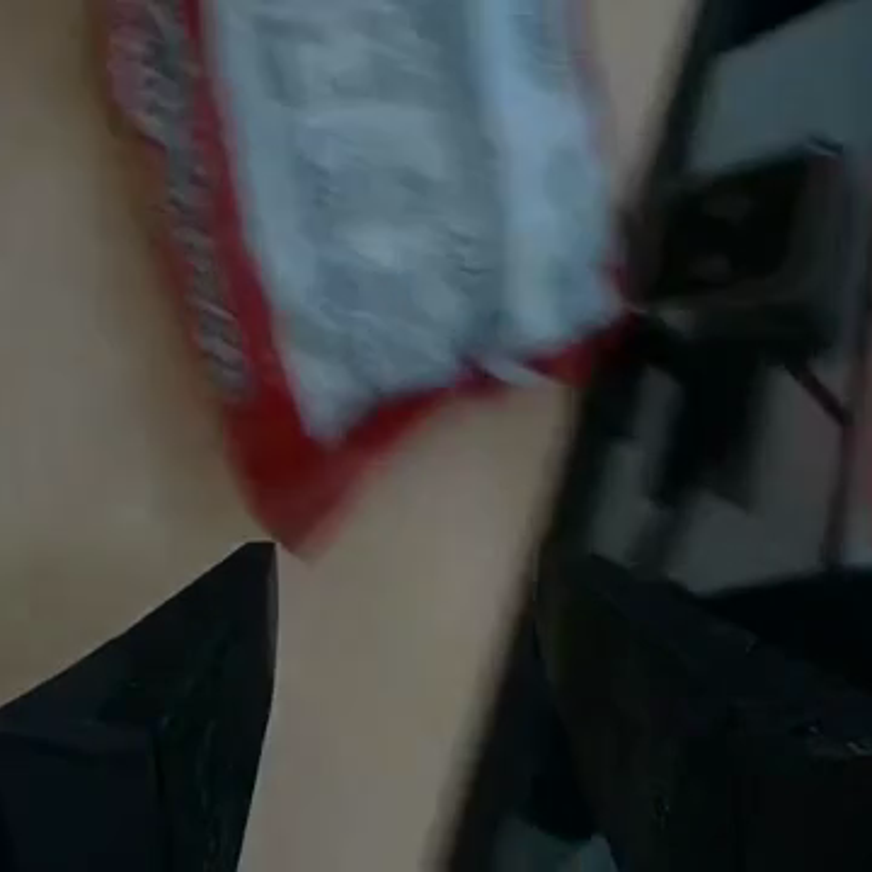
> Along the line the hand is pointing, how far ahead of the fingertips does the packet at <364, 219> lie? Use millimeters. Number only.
37
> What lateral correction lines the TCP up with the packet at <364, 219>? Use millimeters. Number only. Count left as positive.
+7
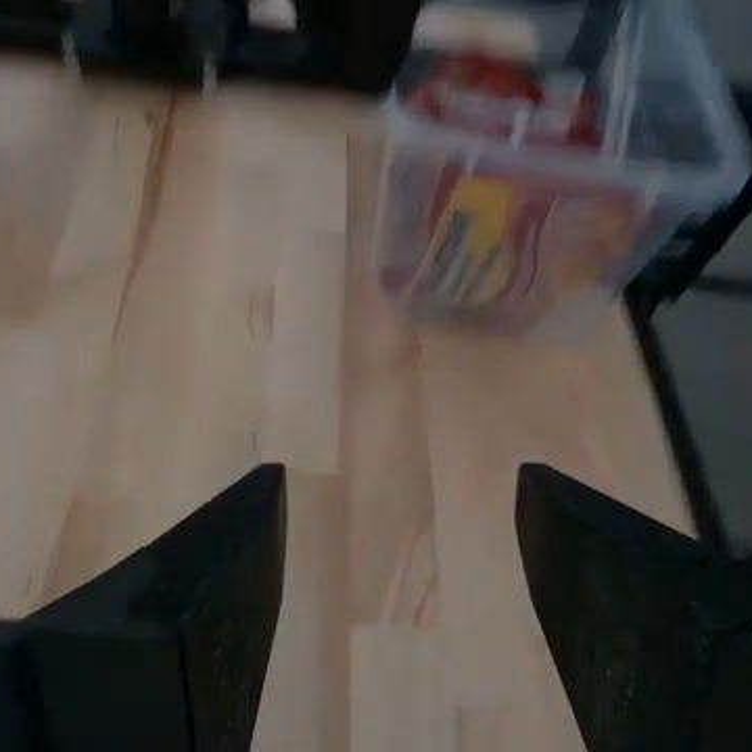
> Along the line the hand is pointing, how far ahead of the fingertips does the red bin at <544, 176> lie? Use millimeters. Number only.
244
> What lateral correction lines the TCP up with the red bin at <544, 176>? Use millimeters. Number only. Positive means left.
-83
